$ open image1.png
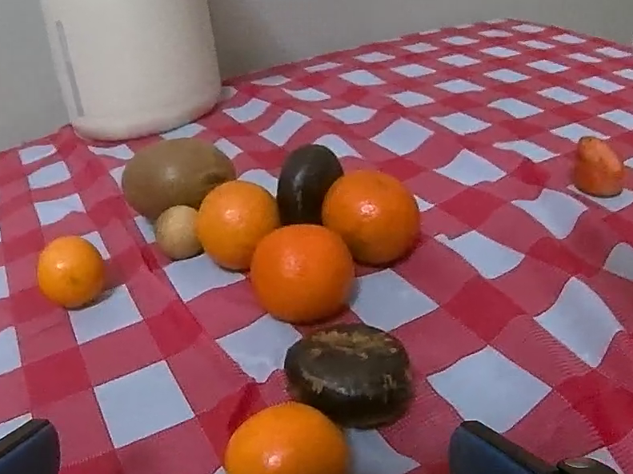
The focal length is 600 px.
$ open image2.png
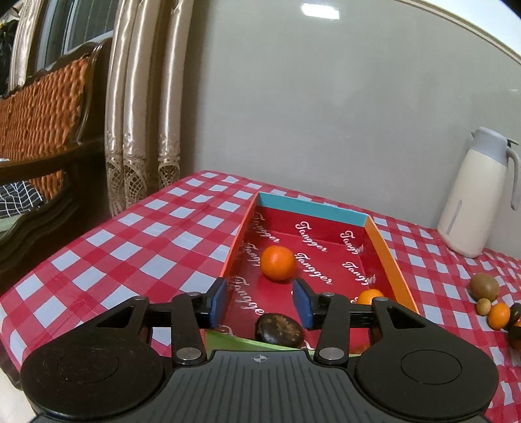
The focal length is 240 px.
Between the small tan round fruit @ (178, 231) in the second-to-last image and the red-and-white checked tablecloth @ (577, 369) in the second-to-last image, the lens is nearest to the red-and-white checked tablecloth.
